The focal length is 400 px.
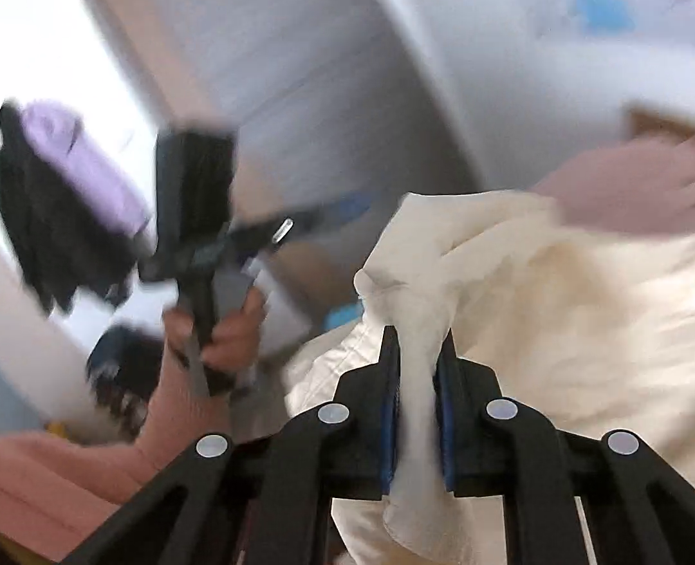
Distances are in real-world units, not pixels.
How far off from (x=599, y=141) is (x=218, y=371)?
0.624 meters

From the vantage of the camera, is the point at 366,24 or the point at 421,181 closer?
the point at 366,24

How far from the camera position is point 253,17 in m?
1.100

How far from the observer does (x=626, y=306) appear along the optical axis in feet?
0.584

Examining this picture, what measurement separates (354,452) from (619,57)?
54.8 cm

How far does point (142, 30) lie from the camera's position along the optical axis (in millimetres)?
1099

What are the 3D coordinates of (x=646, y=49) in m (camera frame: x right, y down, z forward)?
(0.342, -0.270, 0.298)

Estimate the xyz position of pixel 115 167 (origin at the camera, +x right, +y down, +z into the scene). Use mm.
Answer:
(-956, -425, 1339)

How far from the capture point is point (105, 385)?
1.700 m

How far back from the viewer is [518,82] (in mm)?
661

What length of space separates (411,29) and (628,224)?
101.4cm

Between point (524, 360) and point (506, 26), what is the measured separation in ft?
2.232

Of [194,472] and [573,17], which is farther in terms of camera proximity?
[573,17]

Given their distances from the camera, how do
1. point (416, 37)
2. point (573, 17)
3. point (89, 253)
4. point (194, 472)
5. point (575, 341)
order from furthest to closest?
point (89, 253)
point (416, 37)
point (573, 17)
point (575, 341)
point (194, 472)

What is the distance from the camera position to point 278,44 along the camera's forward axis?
3.780 ft

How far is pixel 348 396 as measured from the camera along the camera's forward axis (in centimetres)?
8.7

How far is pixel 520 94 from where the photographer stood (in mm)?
681
